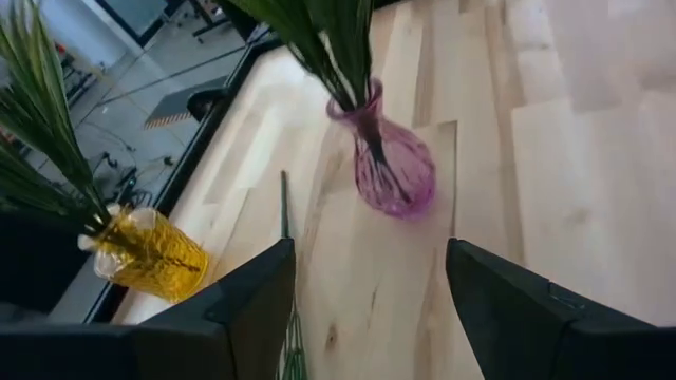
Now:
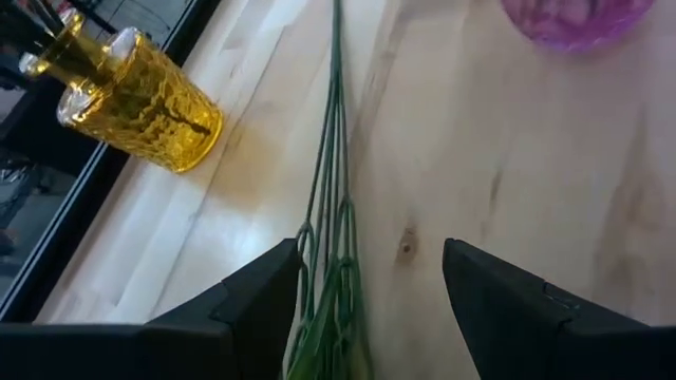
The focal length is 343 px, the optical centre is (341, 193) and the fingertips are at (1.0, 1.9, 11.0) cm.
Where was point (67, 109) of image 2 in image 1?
[104, 267]
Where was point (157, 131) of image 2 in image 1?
[165, 275]
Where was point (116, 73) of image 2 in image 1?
[143, 242]
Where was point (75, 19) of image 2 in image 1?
[119, 210]
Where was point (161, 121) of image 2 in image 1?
[167, 268]
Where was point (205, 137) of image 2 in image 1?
[196, 273]
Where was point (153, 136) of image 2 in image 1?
[161, 279]
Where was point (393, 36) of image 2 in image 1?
[318, 204]
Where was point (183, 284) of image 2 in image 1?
out of view
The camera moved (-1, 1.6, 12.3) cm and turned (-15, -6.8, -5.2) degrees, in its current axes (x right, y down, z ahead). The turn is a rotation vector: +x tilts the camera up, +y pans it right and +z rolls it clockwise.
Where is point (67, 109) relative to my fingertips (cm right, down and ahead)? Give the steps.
In image 1: (104, 267)
Lens distortion: small
Corrected for the turn = (104, 267) rotated by (15, 6.8, 5.2) degrees = (161, 156)
Disparity in x = 161 - 67 = 94 px
Pixels from centre = 161 - 341 = -180 px
Depth = (focal length * move right - pixels from centre * move ahead) / disparity = (343 * (-1) - (-180) * 12.3) / 94 = (-343 - (-2214)) / 94 = 1871 / 94 = 19.9 cm
Right of the camera: about -16.1 cm
Down from the camera: about -4.9 cm
From the fingertips = (right, down, depth) - fingertips = (-16.1, -4.9, 19.9) - (1.0, 1.9, 11.0) = (-17.1, -6.8, 8.9) cm
Between the fingers? no
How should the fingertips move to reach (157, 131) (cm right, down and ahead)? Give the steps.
In image 1: (165, 275)
Lens distortion: small
Corrected for the turn = (165, 275) rotated by (15, 6.8, 5.2) degrees = (215, 169)
Disparity in x = 215 - 157 = 58 px
Pixels from centre = 215 - 341 = -126 px
Depth = (focal length * move right - pixels from centre * move ahead) / disparity = (343 * (-1) - (-126) * 12.3) / 58 = (-343 - (-1549.8)) / 58 = 1206.8 / 58 = 20.8 cm
Right of the camera = (x - centre x) * depth / focal length = (157 - 341) * 20.8 / 343 = -11.2 cm
Down from the camera = (y - centre y) * depth / focal length = (131 - 193) * 20.8 / 343 = -3.8 cm
From the fingertips = (right, down, depth) - fingertips = (-11.2, -3.8, 20.8) - (1.0, 1.9, 11.0) = (-12.2, -5.7, 9.8) cm
Between the fingers? no
